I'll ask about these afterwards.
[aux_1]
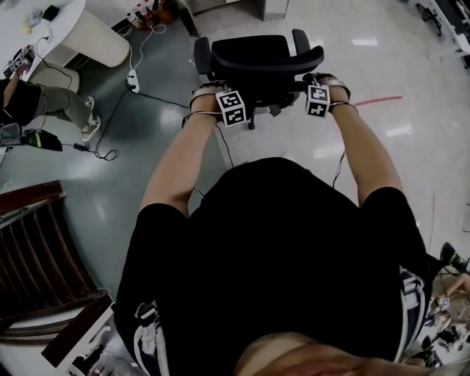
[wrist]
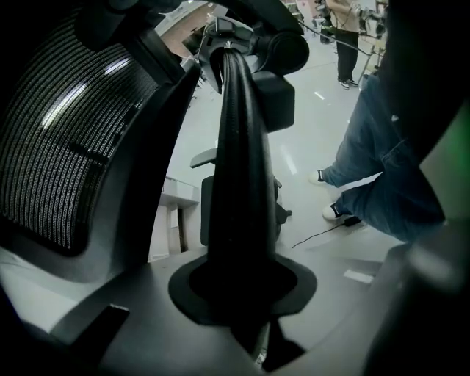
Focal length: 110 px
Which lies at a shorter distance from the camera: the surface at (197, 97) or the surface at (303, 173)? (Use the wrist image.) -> surface at (303, 173)
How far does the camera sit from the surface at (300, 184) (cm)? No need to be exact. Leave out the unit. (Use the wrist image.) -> 97
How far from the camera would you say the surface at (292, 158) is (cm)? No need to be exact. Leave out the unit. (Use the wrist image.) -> 108
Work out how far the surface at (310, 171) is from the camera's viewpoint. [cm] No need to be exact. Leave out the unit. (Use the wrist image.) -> 96
